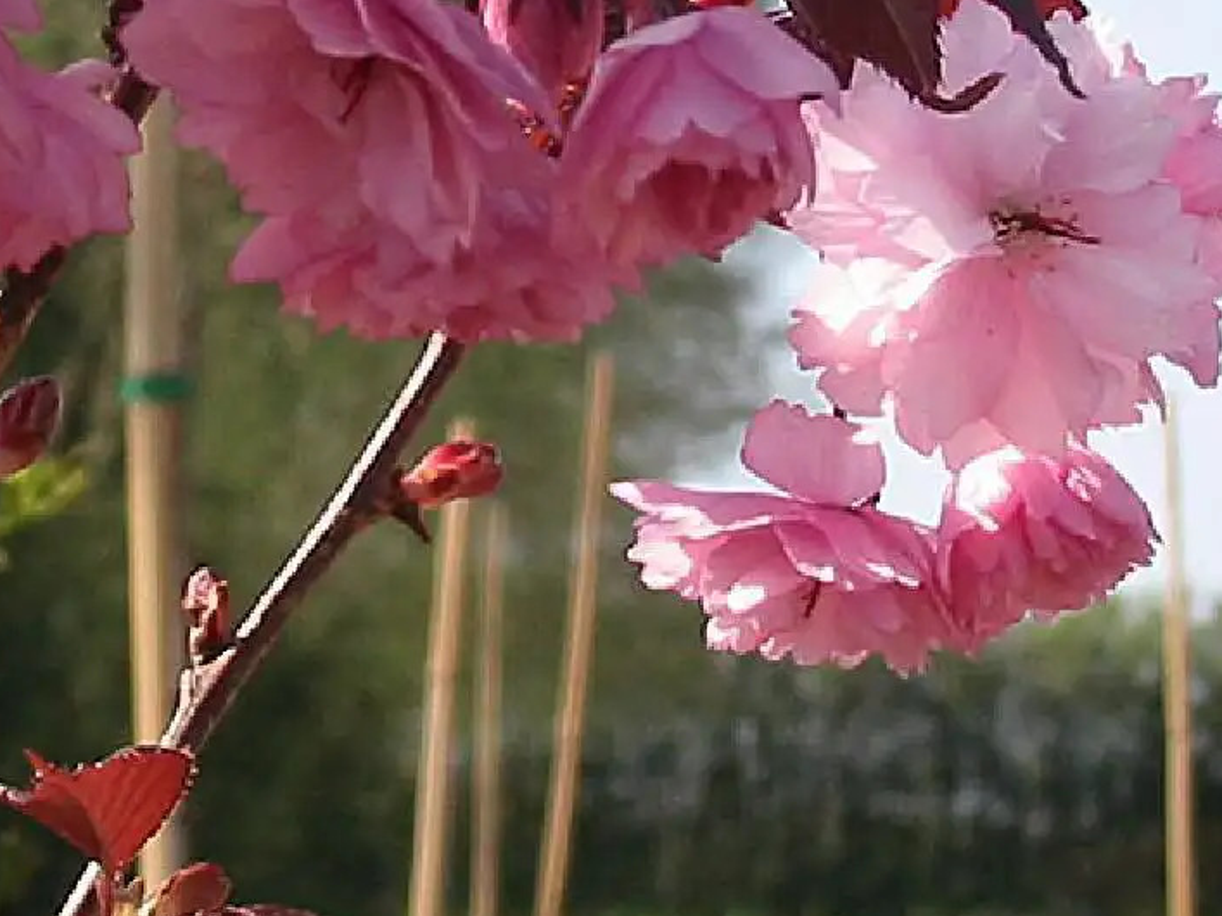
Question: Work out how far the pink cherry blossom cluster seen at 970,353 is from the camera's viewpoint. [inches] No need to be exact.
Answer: roughly 20 in

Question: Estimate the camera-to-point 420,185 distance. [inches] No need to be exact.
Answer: roughly 18 in

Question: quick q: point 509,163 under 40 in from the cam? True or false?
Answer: true

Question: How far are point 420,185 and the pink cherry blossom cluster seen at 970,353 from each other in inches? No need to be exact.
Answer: roughly 4 in

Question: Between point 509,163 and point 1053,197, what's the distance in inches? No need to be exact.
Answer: roughly 3 in

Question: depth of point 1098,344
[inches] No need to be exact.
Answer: roughly 20 in

